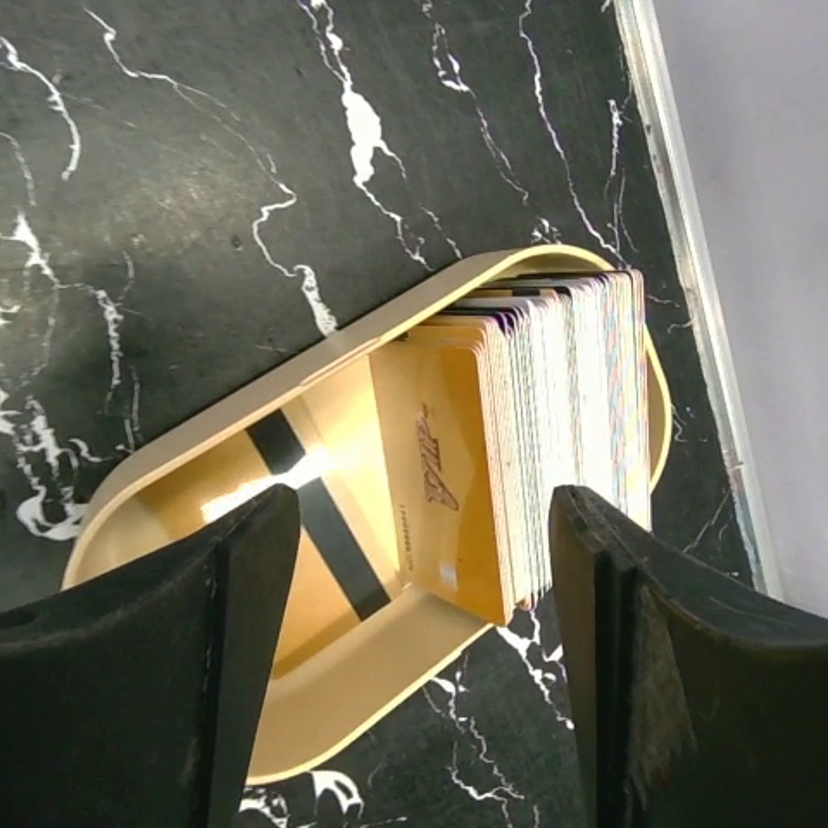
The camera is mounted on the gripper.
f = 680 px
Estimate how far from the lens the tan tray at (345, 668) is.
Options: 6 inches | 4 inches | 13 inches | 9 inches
9 inches
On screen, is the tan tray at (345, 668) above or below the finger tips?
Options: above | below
below
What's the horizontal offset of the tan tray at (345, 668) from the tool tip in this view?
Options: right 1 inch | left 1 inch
left 1 inch
